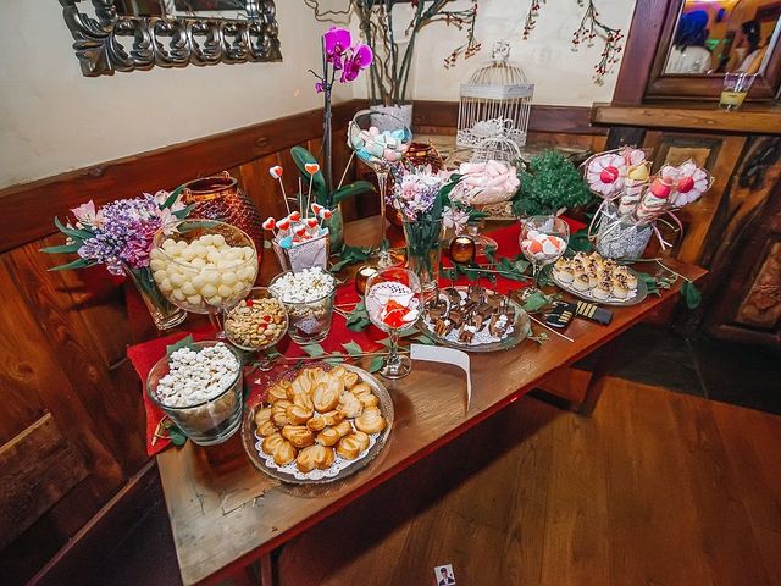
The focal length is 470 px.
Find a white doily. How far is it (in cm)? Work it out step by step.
Position in the image: (316, 471)
Edges: (266, 465), (367, 454)
Size in pixels = √((367 − 266)² + (465 − 454)²) = 102 px
Actual size ≈ 17.6 cm
Distance = focal length × actual size ÷ size in pixels = 470 × 17.6 ÷ 102 = 81.1 cm
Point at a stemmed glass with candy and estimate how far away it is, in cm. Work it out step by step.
Position in the image: (380, 156)
Edges: (376, 112), (387, 266)
Size in pixels = √((387 − 376)² + (266 − 112)²) = 154 px
Actual size ≈ 41.9 cm
Distance = focal length × actual size ÷ size in pixels = 470 × 41.9 ÷ 154 = 127.9 cm
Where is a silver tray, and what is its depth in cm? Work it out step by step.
Position in the image: (349, 468)
Edges: (247, 454), (392, 407)
Size in pixels = √((392 − 247)² + (454 − 407)²) = 152 px
Actual size ≈ 27.7 cm
Distance = focal length × actual size ÷ size in pixels = 470 × 27.7 ÷ 152 = 85.7 cm
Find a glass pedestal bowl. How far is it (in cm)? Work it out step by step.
Position in the image: (204, 265)
Edges: (151, 250), (254, 282)
Size in pixels = √((254 − 151)² + (282 − 250)²) = 108 px
Actual size ≈ 23.0 cm
Distance = focal length × actual size ÷ size in pixels = 470 × 23.0 ÷ 108 = 100.1 cm
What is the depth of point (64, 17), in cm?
107.9
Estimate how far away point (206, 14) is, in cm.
138.2
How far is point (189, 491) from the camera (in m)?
0.785
